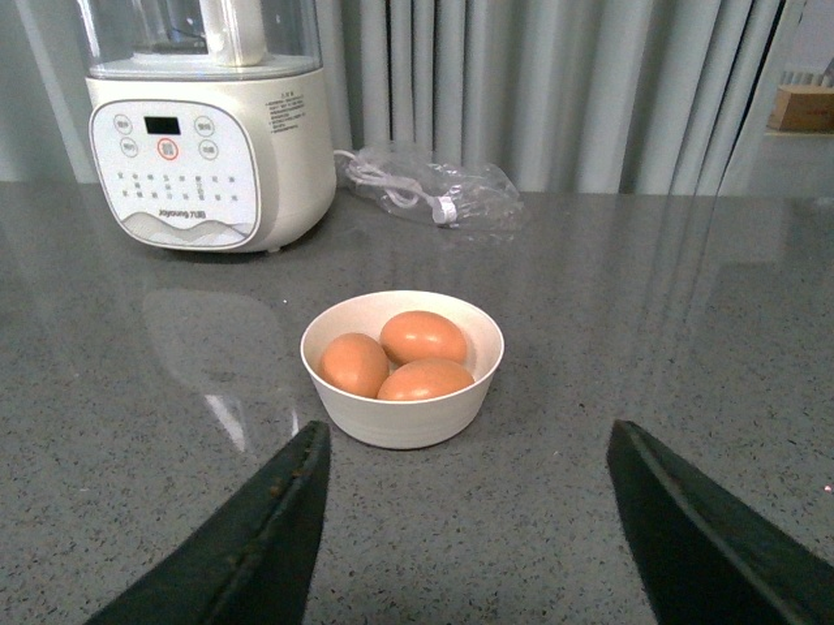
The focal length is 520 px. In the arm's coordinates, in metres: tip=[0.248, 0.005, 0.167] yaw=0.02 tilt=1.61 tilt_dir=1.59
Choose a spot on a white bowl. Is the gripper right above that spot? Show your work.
White bowl: pixel (405, 402)
Going straight down, the gripper lands: below the image
Offset right in the image: about -0.015 m
Offset up in the image: about 0.131 m
Image right, in the arm's axes = (cos(yaw), sin(yaw)) = (cos(0.02), sin(0.02)) = (1.000, 0.020)
Image up, in the arm's axes = (-sin(yaw), cos(yaw)) = (-0.020, 1.000)
Move = offset right * image right + offset up * image up = -0.015 * (1.000, 0.020) + 0.131 * (-0.020, 1.000) = (-0.018, 0.131) m
New position = tip + move = (0.248, 0.005) + (-0.018, 0.131) = (0.230, 0.136) m
Length of the move = sqrt((-0.018)^2 + 0.131^2) = 0.132 m
Lined up (within 0.02 m)? 0.132 >= 0.02, so no
